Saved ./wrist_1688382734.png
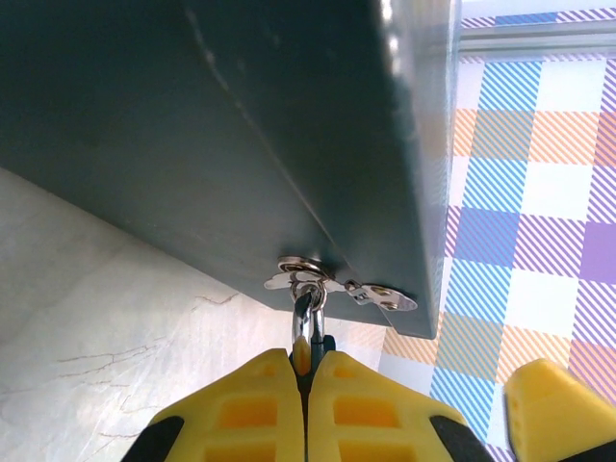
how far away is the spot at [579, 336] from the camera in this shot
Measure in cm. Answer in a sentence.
Along the camera's viewing axis, the spot at [579, 336] is 53.5 centimeters out.

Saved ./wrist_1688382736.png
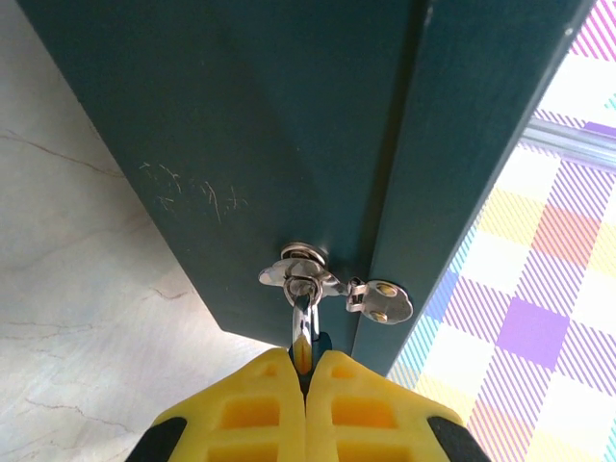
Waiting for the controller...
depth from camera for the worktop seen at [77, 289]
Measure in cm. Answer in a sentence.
The z-distance from the camera to the worktop seen at [77, 289] is 11.8 centimeters.

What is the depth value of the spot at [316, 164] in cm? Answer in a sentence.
The camera's distance to the spot at [316, 164] comes out to 6.7 centimeters.

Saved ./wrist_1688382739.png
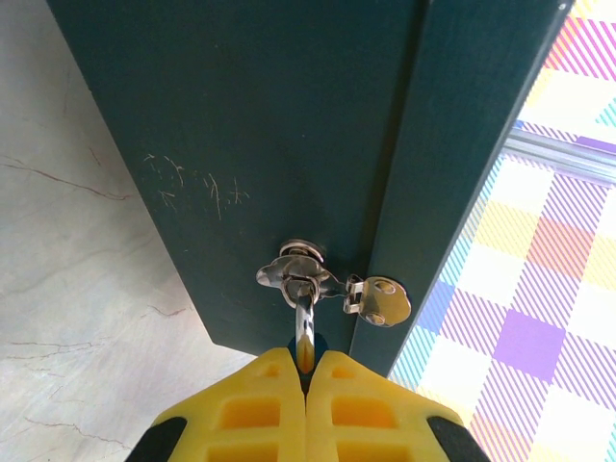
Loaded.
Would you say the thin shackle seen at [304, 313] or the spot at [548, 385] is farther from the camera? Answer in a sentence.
Comparing the spot at [548, 385] and the thin shackle seen at [304, 313], the more distant object is the spot at [548, 385].

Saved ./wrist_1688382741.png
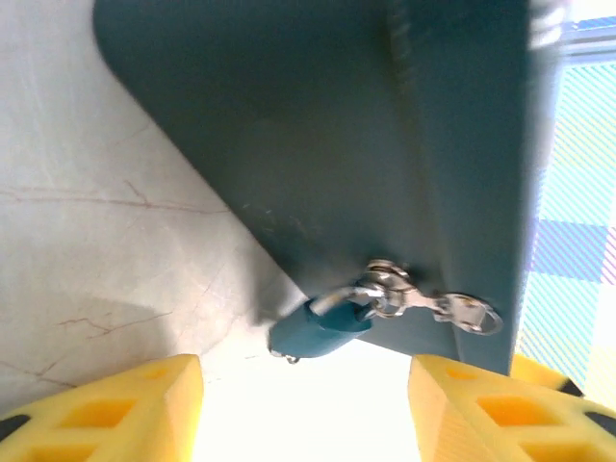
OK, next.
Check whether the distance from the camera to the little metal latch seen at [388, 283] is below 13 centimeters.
Yes.

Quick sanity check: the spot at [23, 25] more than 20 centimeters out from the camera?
No.

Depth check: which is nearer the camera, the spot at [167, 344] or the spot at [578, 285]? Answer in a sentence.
Between the spot at [167, 344] and the spot at [578, 285], the one closer to the camera is the spot at [167, 344].

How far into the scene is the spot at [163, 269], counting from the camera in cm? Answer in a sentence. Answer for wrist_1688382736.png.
Seen from the camera, the spot at [163, 269] lies at a depth of 15.5 centimeters.

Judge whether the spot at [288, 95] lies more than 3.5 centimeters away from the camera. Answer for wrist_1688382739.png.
Yes.

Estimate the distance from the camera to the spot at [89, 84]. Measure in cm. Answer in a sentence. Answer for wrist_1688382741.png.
The range from the camera to the spot at [89, 84] is 7.3 centimeters.

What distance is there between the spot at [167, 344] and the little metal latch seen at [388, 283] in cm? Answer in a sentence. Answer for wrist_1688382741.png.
The Euclidean distance from the spot at [167, 344] to the little metal latch seen at [388, 283] measures 5.9 centimeters.

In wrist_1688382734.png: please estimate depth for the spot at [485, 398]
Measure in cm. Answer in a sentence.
The spot at [485, 398] appears at a camera distance of 56.4 centimeters.

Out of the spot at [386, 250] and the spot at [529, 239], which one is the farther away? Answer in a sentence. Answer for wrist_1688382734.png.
Of the spot at [386, 250] and the spot at [529, 239], the camera is farther from the spot at [529, 239].

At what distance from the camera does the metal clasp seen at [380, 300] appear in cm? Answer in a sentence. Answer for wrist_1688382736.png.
Seen from the camera, the metal clasp seen at [380, 300] lies at a depth of 9.4 centimeters.

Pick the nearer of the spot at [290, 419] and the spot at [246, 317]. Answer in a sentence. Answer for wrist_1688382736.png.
Comparing the spot at [290, 419] and the spot at [246, 317], the smaller distance from the camera belongs to the spot at [290, 419].

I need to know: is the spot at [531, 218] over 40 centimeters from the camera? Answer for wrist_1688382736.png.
Yes.

